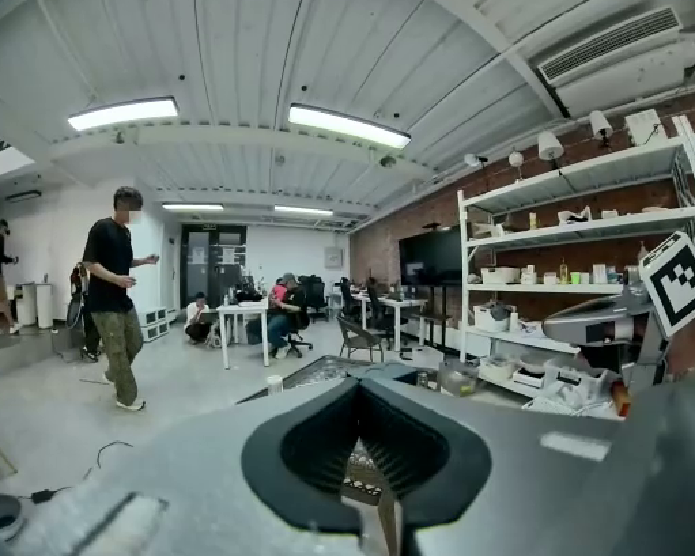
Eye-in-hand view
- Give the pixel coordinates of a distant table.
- [318, 371]
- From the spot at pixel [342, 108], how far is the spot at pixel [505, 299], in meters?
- 2.80 m
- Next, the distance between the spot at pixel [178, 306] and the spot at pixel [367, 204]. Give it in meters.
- 5.50 m
